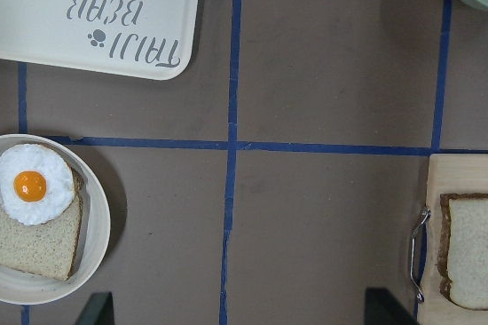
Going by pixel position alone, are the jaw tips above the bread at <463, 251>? no
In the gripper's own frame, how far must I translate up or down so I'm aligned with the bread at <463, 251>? down by 0.090 metres
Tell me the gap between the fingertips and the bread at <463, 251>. 0.417 metres
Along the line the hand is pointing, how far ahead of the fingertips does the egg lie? 0.299 metres
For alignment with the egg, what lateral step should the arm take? left by 0.205 metres
